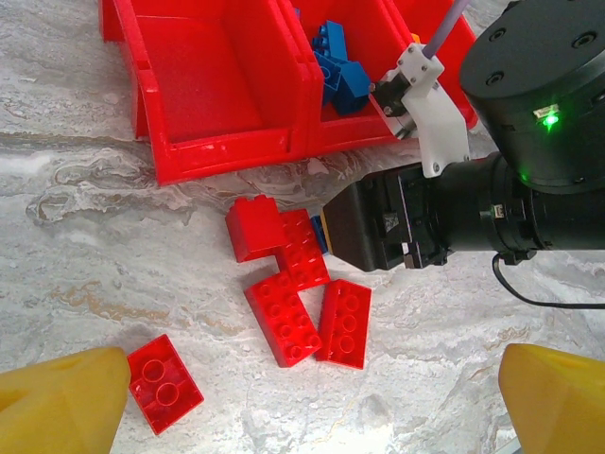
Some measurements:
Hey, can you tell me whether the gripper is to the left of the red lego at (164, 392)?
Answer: no
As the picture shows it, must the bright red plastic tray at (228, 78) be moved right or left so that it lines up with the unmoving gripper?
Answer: right
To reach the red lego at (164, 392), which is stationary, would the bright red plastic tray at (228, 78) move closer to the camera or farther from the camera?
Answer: closer
